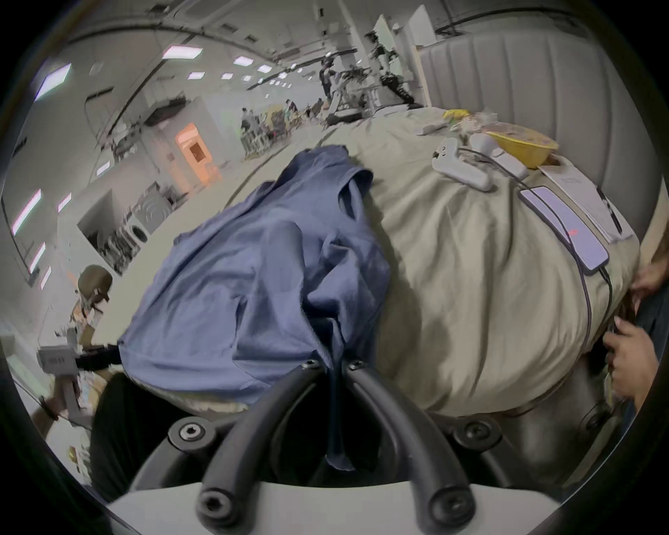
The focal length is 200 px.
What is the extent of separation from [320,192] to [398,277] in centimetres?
18.7

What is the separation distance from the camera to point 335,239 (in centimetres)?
19.0

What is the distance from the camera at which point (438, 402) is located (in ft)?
0.35

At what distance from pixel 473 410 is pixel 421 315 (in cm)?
9.1

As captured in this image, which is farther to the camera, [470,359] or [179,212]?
[179,212]

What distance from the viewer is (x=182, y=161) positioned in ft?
16.56

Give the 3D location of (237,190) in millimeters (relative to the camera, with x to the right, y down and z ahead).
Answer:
(-338, -269, 601)

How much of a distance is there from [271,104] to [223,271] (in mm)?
6964

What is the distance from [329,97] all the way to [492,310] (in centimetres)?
449.1

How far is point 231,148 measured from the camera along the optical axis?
5.37m

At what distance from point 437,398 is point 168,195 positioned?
27.349ft

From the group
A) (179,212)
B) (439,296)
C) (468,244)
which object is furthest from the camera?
(179,212)

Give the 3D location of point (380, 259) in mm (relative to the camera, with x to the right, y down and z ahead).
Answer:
(40, -7, 172)

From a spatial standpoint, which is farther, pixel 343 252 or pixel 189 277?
pixel 189 277

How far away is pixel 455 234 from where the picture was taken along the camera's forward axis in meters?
0.19

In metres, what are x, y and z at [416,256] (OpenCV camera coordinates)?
(0.083, -0.011, 0.190)

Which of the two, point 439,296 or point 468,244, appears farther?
point 468,244

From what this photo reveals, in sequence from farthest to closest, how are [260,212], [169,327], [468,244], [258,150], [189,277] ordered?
1. [258,150]
2. [260,212]
3. [189,277]
4. [169,327]
5. [468,244]

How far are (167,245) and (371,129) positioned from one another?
86.9 cm

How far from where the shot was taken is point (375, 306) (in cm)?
15.5

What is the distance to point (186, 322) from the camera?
21.1cm

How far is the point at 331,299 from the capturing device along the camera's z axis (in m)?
0.13

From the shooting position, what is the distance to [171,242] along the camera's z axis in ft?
1.78
